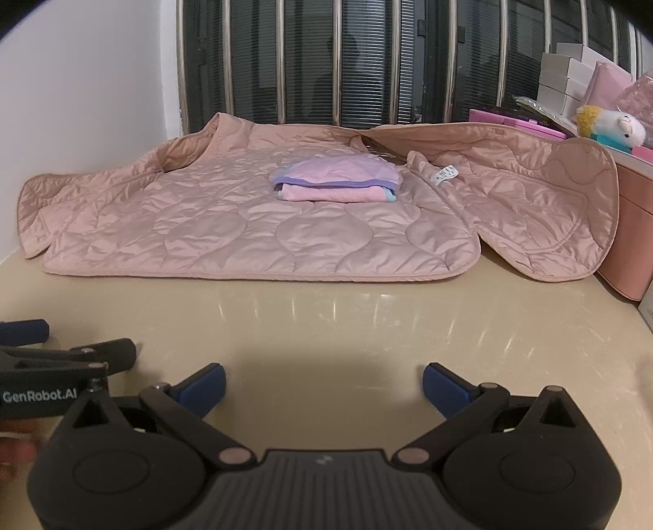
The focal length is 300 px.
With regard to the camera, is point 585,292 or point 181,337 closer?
point 181,337

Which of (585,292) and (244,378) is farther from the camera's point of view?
(585,292)

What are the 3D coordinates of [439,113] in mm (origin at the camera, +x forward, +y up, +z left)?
(622, 455, -287)

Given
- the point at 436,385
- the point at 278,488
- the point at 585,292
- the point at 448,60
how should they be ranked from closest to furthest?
the point at 278,488 < the point at 436,385 < the point at 585,292 < the point at 448,60

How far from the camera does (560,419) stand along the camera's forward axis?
0.207ft

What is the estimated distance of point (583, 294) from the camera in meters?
0.219

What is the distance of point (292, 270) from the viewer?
0.770ft

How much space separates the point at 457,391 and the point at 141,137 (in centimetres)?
93.4

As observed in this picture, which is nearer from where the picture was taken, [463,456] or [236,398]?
[463,456]

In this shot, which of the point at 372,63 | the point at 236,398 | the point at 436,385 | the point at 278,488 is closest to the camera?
the point at 278,488

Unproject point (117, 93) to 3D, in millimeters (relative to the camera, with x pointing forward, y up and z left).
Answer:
(509, 515, 525)

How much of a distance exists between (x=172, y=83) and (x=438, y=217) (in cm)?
88.3

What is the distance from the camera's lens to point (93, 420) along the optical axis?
6.1 cm

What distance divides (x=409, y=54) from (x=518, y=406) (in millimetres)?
842

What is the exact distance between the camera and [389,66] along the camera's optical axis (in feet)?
1.798

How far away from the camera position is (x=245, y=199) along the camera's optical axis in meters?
0.364

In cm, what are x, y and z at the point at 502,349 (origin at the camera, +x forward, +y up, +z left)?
(17.5, -3.5, -11.7)

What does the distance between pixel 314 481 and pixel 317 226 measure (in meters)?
0.261

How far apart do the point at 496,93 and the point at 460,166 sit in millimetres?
343

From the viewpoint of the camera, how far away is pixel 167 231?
0.970 feet

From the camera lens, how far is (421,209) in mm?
330

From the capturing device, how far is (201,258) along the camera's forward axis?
0.250m

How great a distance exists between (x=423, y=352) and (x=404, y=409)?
0.043m
